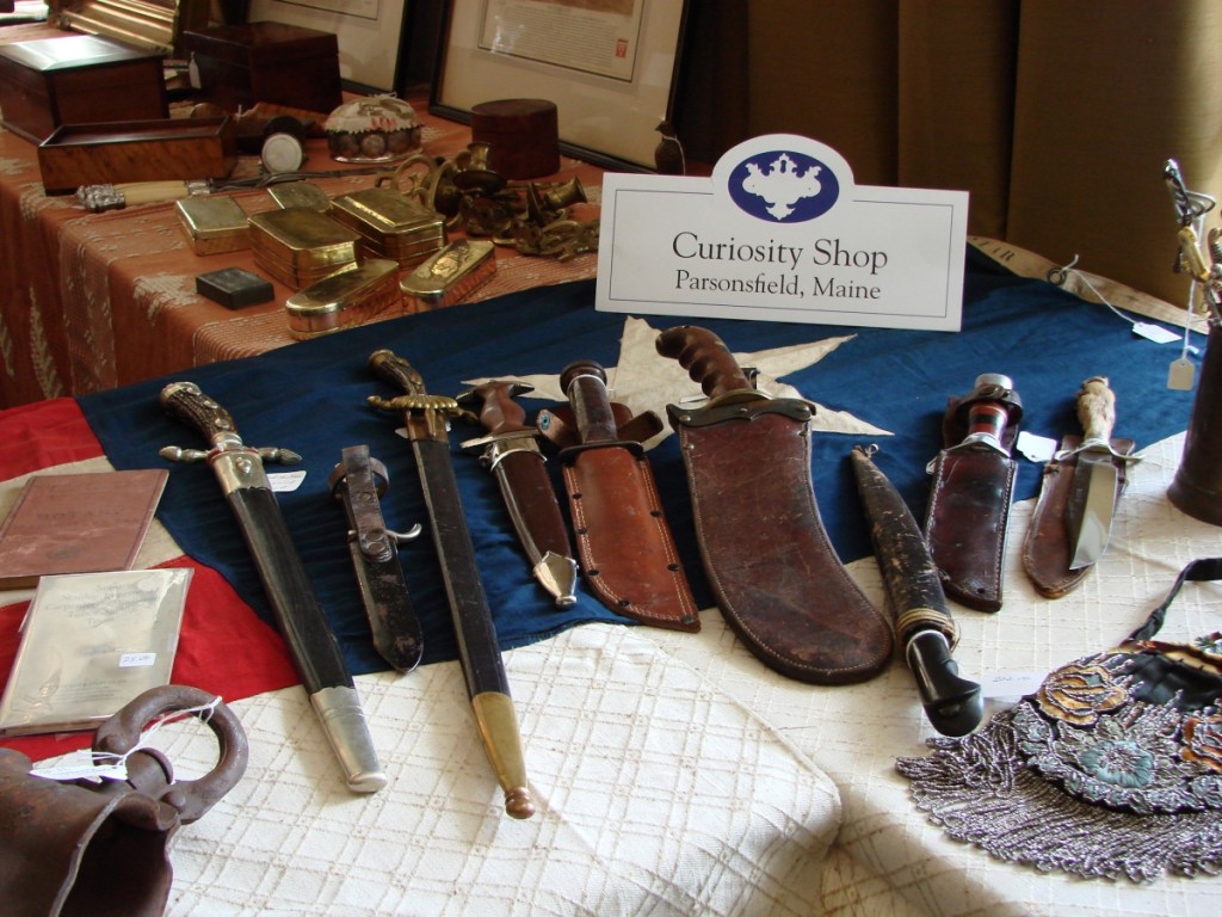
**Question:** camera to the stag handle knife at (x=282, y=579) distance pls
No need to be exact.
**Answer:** 1.3 meters

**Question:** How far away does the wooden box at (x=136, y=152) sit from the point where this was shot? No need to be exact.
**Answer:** 2.1 meters

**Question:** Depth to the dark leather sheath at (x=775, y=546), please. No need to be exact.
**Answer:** 1.3 meters

